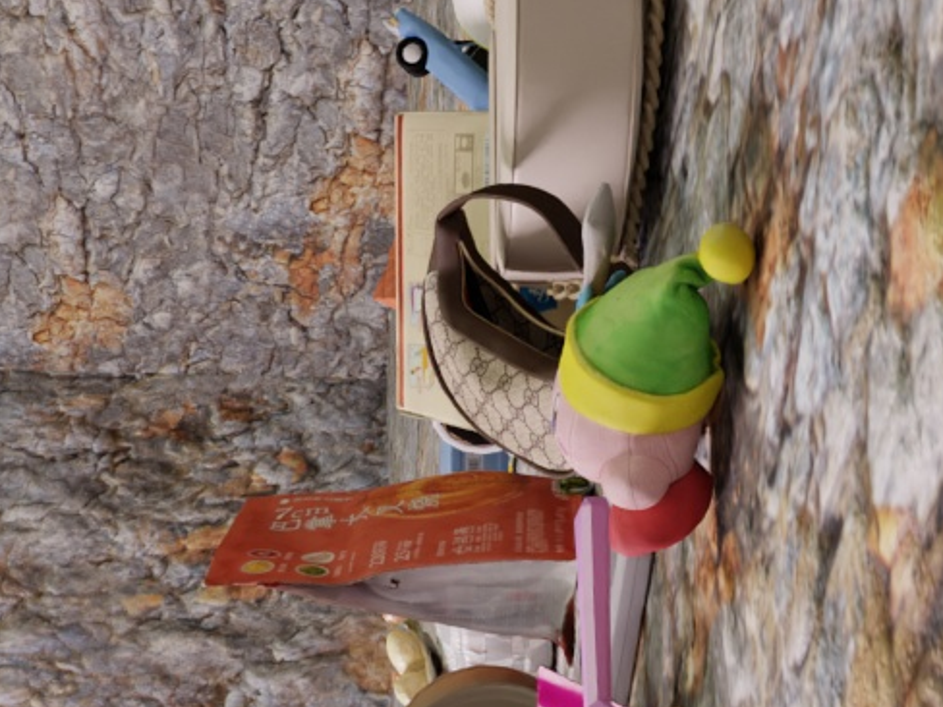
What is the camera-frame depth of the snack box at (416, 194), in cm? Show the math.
Edge pixels: (451, 109), (434, 422)
Actual size across the view ≈ 20.7 cm
Apparent size = √((451 − 434)² + (422 − 109)²) = 313 px
Focal length ≈ 1770 px
Distance from the camera = focal length × actual size / apparent size = 1770 × 20.7 / 313 = 117.1 cm
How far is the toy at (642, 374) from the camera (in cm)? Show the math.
Edge pixels: (708, 230), (647, 555)
Actual size across the view ≈ 14.1 cm
Apparent size = √((708 − 647)² + (555 − 230)²) = 331 px
Distance from the camera = focal length × actual size / apparent size = 1770 × 14.1 / 331 = 75.4 cm
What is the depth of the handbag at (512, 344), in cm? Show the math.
Edge pixels: (528, 184), (512, 456)
Actual size across the view ≈ 13.6 cm
Apparent size = √((528 − 512)² + (456 − 184)²) = 272 px
Distance from the camera = focal length × actual size / apparent size = 1770 × 13.6 / 272 = 88.5 cm
